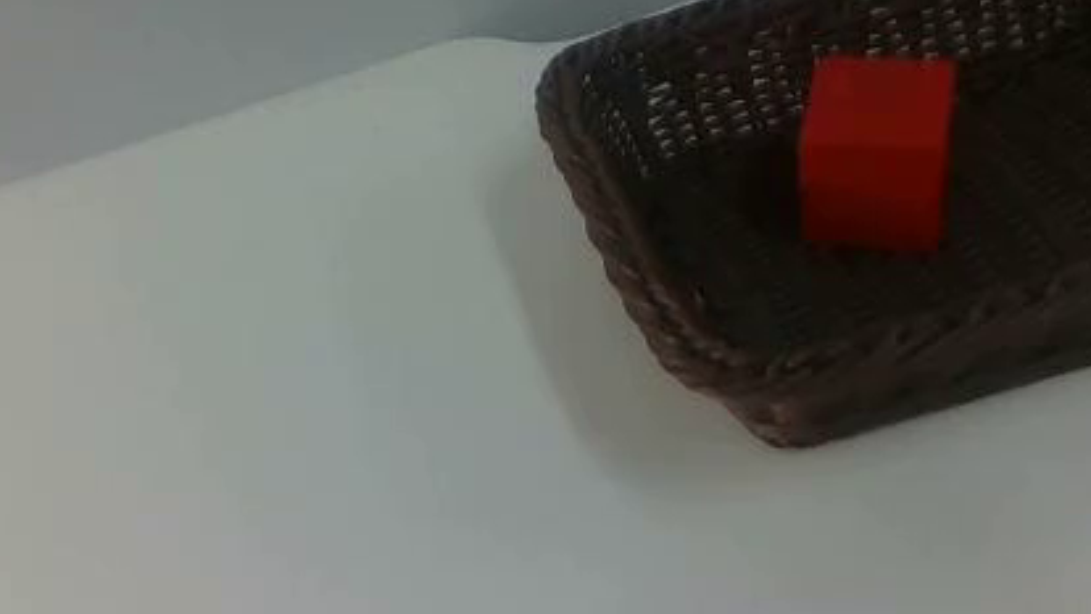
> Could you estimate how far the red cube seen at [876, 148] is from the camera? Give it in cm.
Somewhere near 55.3 cm.
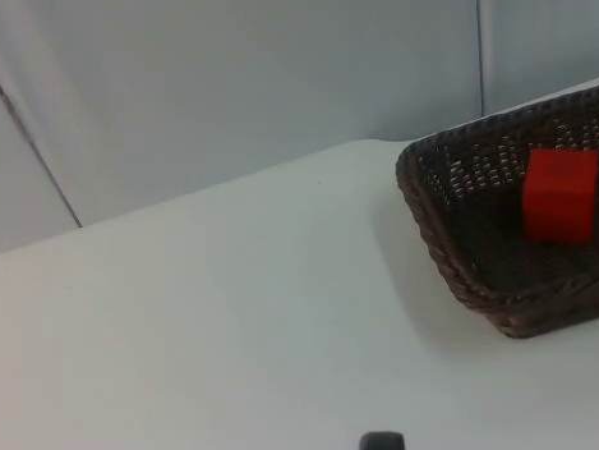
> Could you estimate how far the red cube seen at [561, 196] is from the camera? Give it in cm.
Somewhere near 55.5 cm.
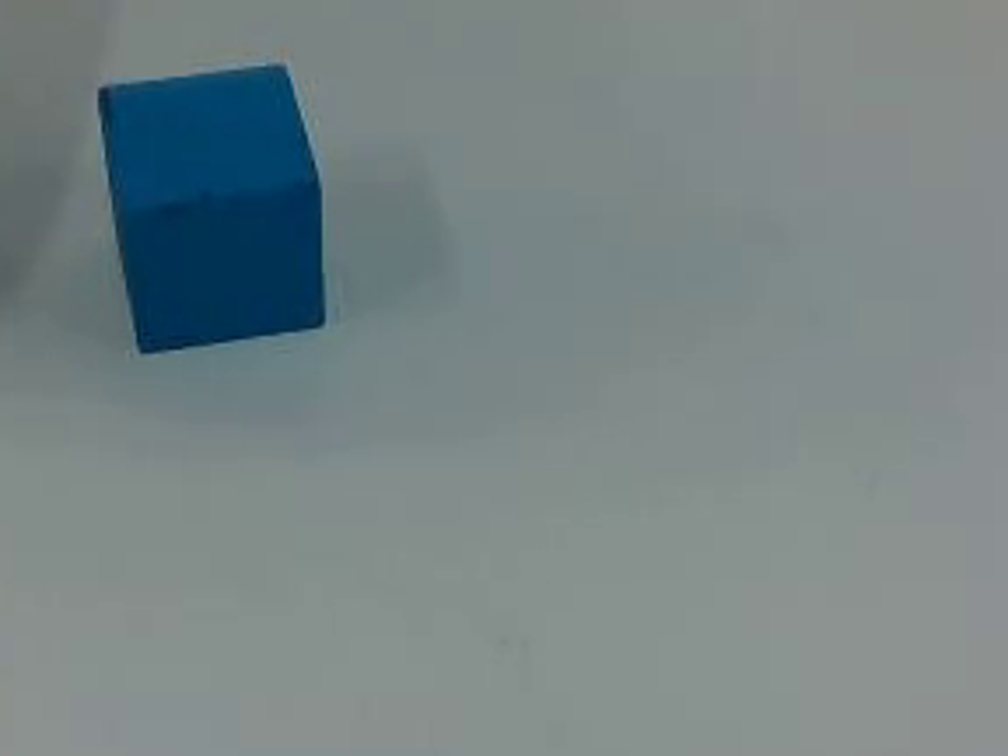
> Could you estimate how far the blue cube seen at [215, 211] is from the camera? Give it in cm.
Somewhere near 51.5 cm.
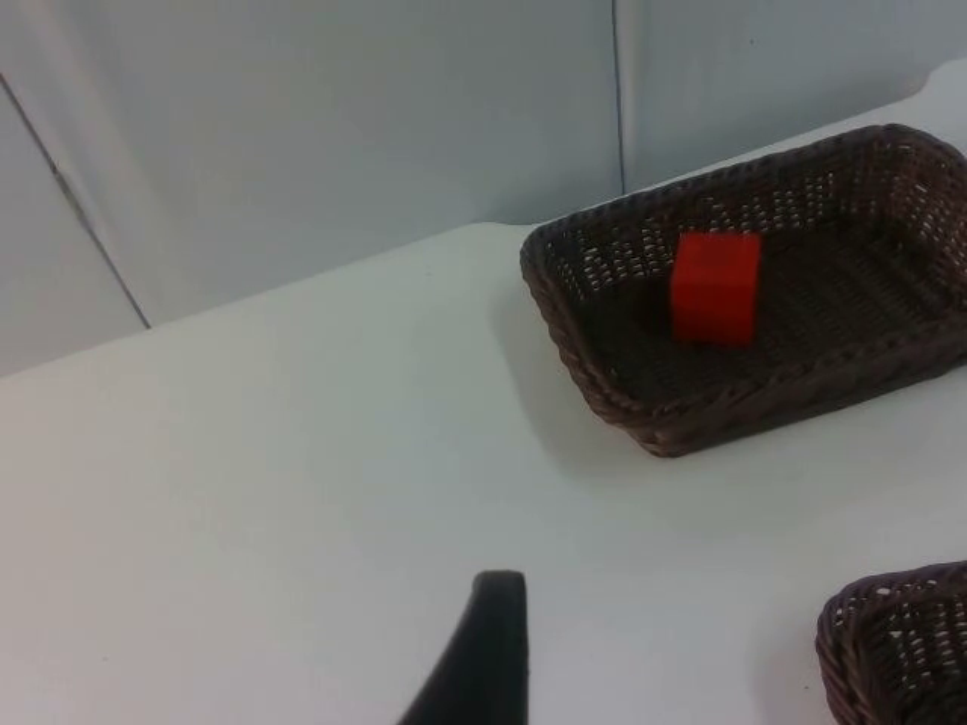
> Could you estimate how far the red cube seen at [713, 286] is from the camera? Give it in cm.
Somewhere near 55.3 cm.
